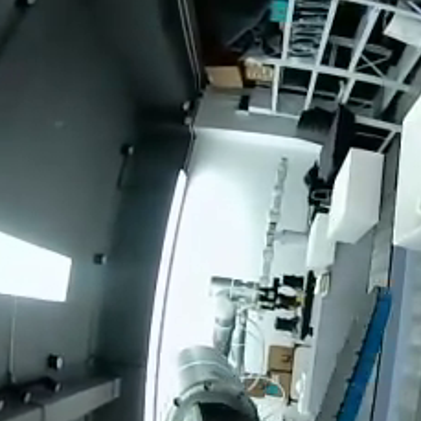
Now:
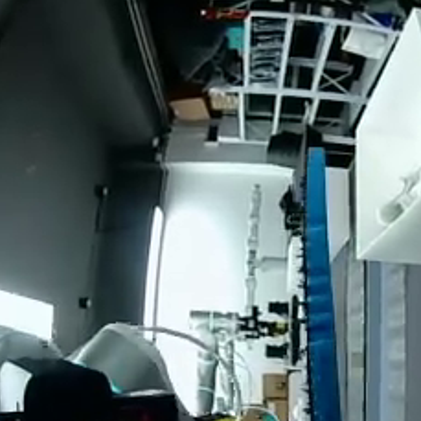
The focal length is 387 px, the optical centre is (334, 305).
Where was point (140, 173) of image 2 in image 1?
[168, 135]
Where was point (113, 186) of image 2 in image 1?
[138, 146]
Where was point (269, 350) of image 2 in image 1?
[279, 322]
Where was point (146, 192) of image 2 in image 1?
[172, 154]
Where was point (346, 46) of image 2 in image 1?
[388, 31]
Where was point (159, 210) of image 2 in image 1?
[183, 173]
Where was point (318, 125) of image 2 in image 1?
[351, 105]
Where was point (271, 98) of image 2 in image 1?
[306, 73]
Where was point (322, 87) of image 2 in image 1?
[359, 68]
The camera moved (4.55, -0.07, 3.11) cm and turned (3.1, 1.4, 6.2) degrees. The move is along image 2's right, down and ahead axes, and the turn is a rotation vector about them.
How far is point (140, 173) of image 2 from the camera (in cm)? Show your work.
In image 1: (168, 135)
Lens distortion: too large to triangulate
Depth by eye ≈ 444.7 cm
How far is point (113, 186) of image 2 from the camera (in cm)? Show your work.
In image 1: (138, 146)
Lens distortion: too large to triangulate
Depth by eye ≈ 435.2 cm
